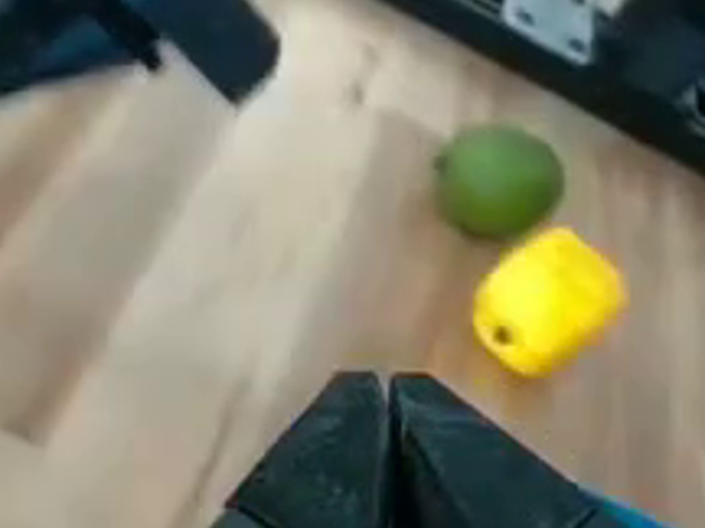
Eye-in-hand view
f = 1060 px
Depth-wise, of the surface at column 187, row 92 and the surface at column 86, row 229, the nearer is the surface at column 86, row 229.
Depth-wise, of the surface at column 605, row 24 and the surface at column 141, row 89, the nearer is the surface at column 141, row 89.
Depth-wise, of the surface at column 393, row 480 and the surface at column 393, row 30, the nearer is the surface at column 393, row 480.
